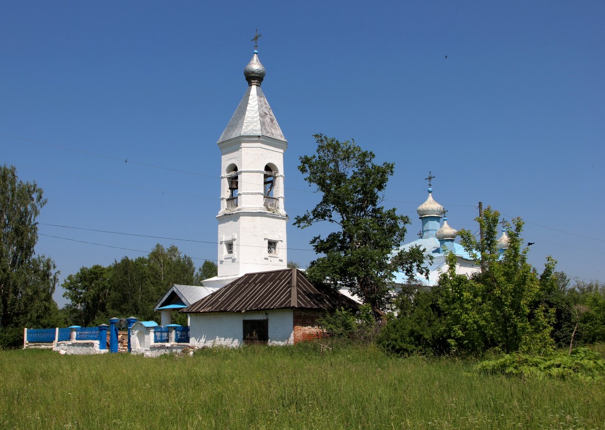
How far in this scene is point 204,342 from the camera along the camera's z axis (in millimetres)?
23406

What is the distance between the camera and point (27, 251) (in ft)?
110

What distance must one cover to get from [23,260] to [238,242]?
1456cm

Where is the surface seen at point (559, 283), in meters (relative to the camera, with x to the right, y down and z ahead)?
(12.65, 3.35, 29.72)

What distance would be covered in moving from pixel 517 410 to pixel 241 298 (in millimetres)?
16459

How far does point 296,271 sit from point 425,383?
13.3 metres

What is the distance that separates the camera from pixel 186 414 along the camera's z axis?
7.90 metres

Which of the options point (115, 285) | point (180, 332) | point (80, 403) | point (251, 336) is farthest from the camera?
point (115, 285)

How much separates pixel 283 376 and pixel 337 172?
39.0ft

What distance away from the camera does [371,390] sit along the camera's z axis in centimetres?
898

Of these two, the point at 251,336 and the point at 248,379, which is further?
the point at 251,336

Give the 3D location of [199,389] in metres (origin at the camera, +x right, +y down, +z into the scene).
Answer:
(-1.69, 2.88, 9.95)

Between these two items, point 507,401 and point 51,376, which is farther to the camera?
point 51,376

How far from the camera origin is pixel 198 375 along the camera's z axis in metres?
11.7

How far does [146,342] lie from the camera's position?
82.6 feet

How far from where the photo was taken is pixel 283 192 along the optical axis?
27812 millimetres

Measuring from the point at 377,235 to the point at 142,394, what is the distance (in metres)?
12.6

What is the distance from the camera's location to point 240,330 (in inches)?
877

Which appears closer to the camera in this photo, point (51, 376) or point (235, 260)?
point (51, 376)

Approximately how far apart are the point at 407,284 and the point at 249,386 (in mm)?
19840

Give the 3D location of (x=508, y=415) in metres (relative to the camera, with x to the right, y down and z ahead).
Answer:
(2.42, 2.35, 7.07)

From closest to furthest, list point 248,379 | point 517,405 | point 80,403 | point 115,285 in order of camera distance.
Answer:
point 517,405 → point 80,403 → point 248,379 → point 115,285

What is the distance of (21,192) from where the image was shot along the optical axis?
3366cm
